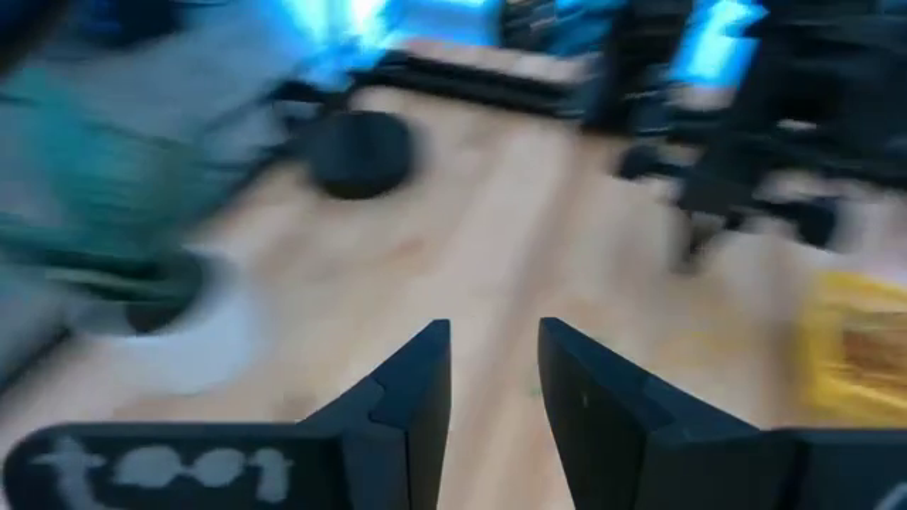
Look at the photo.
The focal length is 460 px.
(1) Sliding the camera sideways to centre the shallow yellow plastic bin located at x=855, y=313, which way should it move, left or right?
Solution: right
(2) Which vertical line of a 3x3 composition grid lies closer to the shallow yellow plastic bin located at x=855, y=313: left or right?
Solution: right
